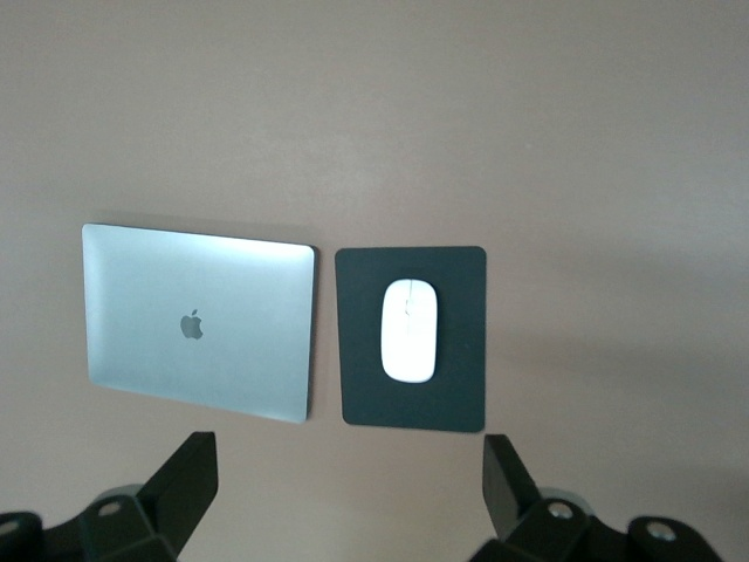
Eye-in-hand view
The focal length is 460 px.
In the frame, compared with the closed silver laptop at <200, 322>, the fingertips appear lower.
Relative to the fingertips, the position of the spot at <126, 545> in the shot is lower.
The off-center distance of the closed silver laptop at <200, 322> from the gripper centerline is 20.3 cm to the left.
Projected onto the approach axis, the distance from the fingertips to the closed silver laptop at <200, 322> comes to 37.8 cm.
